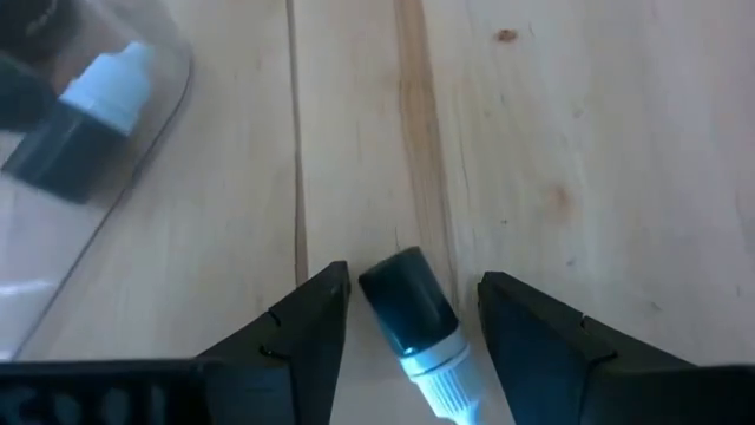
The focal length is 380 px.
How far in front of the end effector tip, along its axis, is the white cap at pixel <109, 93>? 1.1 centimeters.
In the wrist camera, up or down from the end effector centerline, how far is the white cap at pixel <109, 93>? 5.2 centimeters up.
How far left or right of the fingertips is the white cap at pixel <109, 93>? 8.4 centimeters left.
